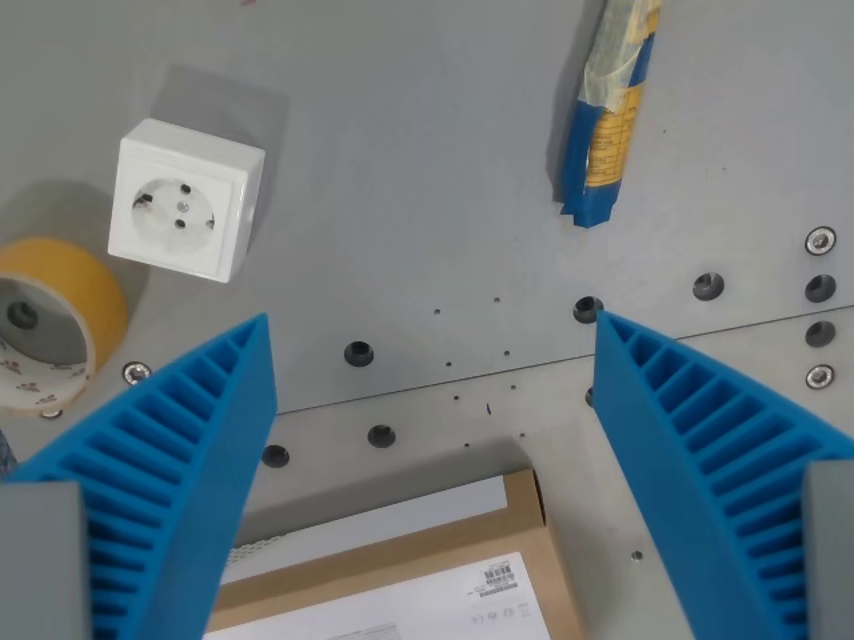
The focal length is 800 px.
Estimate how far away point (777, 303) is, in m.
0.48
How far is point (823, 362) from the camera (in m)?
0.50
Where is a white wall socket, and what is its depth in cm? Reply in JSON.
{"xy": [184, 196], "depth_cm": 41.3}
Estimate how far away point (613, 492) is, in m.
0.54
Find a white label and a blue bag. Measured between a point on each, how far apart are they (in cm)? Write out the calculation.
White label: at (447, 604), depth: about 49.9 cm
Blue bag: at (609, 112), depth: about 39.6 cm
Difference in the image plane: about 28.6 cm
Depth difference = 49.9 - 39.6 = 10.3 cm
Distance = sqrt(difference in the image plane^2 + depth difference^2) = sqrt(28.6^2 + 10.3^2) = 30.4 cm
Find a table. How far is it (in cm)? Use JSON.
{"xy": [402, 160], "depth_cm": 44.1}
